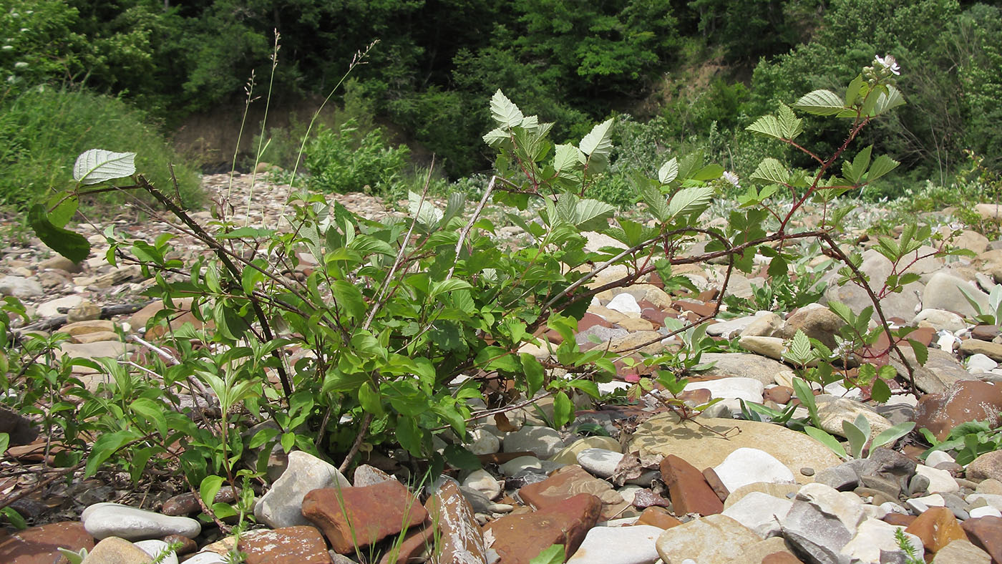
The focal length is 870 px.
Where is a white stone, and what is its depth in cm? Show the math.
Location: (134, 523)
Endpoints: (80, 518), (200, 529)
Apparent size = √((200 - 80)² + (529 - 518)²) = 121 px
Real size ≈ 11.1 cm
Distance = focal length × real size / apparent size = 870 × 11.1 / 121 = 79.8 cm
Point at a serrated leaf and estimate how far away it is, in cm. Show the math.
Location: (102, 167)
Endpoints: (73, 169), (134, 162)
Apparent size = √((134 - 73)² + (169 - 162)²) = 61 px
Real size ≈ 5.2 cm
Distance = focal length × real size / apparent size = 870 × 5.2 / 61 = 74.2 cm
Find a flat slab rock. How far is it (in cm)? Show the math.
Location: (721, 446)
Endpoints: (634, 433), (841, 461)
Apparent size = √((841 - 634)² + (461 - 433)²) = 209 px
Real size ≈ 24.9 cm
Distance = focal length × real size / apparent size = 870 × 24.9 / 209 = 103.7 cm
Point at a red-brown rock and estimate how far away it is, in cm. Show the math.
Location: (362, 513)
Endpoints: (303, 516), (424, 509)
Apparent size = √((424 - 303)² + (516 - 509)²) = 121 px
Real size ≈ 11.1 cm
Distance = focal length × real size / apparent size = 870 × 11.1 / 121 = 79.8 cm
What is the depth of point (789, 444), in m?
1.024
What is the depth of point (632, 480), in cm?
97.9
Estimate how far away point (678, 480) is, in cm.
92.7
